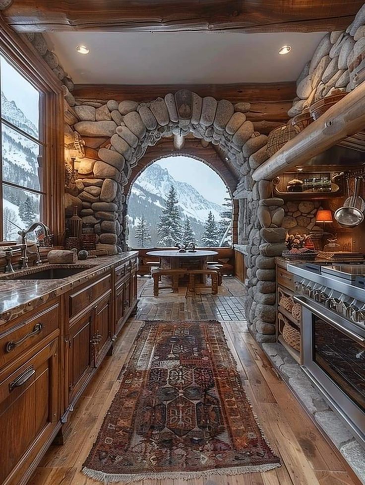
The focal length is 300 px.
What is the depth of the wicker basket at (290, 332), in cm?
268.9
